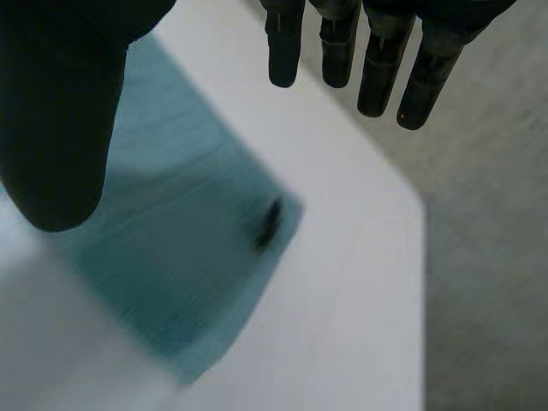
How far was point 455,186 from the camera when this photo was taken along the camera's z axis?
0.62 m

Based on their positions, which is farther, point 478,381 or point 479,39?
point 478,381

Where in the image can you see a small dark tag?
(268, 223)

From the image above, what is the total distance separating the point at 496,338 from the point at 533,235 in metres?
0.27

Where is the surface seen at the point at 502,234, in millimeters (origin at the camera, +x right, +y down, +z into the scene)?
(431, 59, 624)

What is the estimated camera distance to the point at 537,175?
22.03 inches

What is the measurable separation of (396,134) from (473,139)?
0.12 m

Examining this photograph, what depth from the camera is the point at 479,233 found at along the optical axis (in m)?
0.64

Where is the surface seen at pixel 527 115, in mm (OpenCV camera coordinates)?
(405, -138, 527)

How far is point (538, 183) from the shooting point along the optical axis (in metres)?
0.56

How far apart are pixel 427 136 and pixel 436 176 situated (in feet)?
0.26

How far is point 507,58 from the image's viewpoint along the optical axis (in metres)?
0.50

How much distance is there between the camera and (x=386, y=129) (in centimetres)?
61.5

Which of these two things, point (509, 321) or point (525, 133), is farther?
point (509, 321)

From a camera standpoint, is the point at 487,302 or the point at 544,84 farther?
the point at 487,302

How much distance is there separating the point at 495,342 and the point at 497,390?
156 millimetres

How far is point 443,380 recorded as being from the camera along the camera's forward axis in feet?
2.75

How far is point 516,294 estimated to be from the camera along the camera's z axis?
0.67 meters
